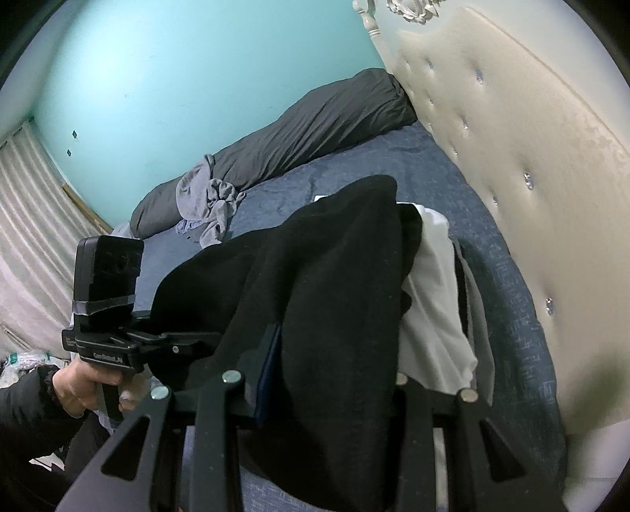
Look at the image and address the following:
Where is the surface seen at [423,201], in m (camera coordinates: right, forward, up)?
(0.217, 0.439, 0.139)

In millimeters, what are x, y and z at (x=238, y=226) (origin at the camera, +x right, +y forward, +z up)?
(-268, 820, 158)

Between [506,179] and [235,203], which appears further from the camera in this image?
[235,203]

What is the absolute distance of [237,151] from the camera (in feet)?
3.258

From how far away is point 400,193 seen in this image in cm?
49.2

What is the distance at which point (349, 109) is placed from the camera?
0.672 metres

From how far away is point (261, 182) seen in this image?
951mm

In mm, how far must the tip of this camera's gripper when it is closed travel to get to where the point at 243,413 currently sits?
68

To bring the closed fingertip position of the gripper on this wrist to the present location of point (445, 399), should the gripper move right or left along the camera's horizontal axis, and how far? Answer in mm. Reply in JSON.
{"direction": "right", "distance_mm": 47}

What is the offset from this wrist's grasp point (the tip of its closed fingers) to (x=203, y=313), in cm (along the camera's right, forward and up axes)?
(-9.5, 6.0, 0.1)

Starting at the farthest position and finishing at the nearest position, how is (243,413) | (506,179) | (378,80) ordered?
(378,80)
(506,179)
(243,413)

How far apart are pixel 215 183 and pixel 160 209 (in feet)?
1.693

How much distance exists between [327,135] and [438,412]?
2.824 ft

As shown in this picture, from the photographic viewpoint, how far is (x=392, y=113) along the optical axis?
63.3cm

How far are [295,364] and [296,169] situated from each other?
88.8 cm

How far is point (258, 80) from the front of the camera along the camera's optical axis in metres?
0.873

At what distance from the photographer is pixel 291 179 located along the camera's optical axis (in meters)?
0.845

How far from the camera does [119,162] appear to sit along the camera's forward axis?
1231mm

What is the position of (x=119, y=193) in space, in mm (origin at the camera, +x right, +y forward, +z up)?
(-1610, 1452, 640)

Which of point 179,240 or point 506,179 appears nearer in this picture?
point 506,179

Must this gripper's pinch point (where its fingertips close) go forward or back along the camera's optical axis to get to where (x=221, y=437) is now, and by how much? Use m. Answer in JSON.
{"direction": "back", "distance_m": 0.078}

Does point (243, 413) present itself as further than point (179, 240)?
No

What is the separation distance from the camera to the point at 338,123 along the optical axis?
0.708 metres

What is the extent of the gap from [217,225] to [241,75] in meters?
0.782

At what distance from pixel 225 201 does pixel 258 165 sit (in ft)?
0.681

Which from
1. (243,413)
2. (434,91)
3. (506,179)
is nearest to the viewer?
(243,413)

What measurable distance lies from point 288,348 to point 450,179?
0.492m
